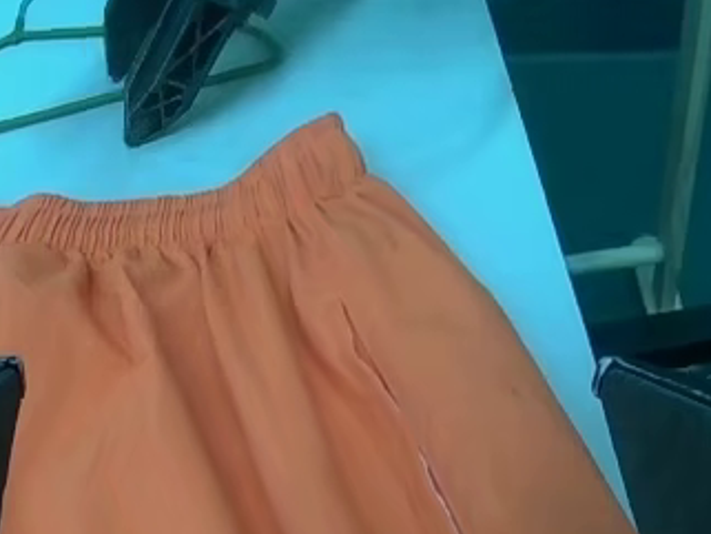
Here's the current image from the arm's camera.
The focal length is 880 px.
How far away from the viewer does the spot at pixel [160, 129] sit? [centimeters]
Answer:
Its depth is about 35.5 cm.
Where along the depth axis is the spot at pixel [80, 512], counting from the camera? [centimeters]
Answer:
Approximately 22.3 cm.
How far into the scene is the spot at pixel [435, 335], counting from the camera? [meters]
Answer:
It's about 0.234 m away.
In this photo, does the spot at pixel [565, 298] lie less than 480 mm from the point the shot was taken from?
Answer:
Yes
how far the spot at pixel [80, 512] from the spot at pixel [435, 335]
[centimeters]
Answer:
About 10.6 cm apart.
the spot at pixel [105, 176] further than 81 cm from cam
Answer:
No
